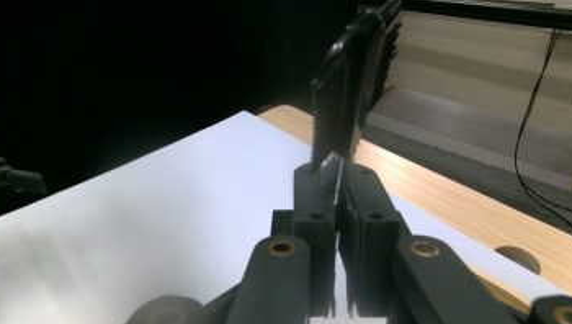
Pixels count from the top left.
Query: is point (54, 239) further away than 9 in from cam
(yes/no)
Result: Yes
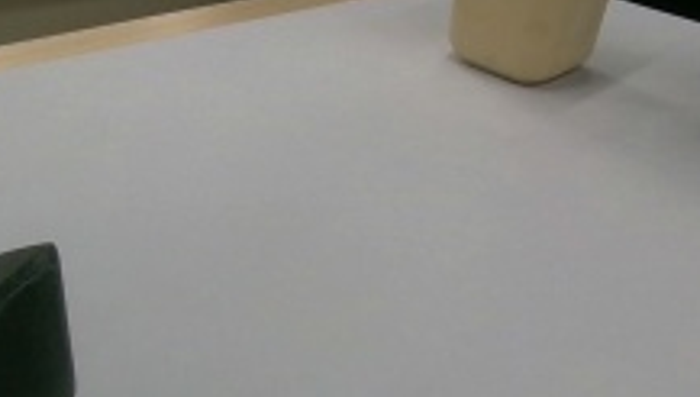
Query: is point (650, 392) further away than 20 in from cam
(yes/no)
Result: No
